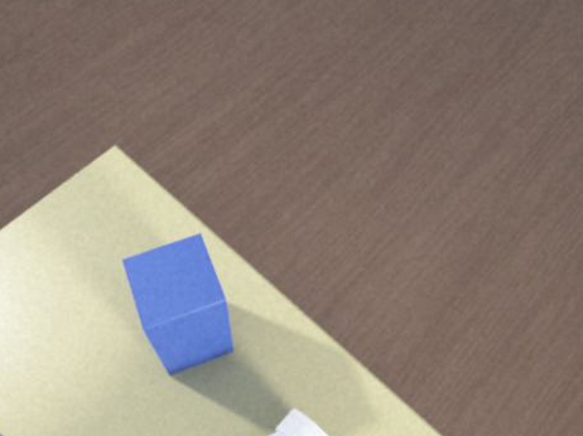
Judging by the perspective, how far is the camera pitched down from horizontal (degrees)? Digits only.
61

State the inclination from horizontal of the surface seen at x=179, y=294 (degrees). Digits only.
0

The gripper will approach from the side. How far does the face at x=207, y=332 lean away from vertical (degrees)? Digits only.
0

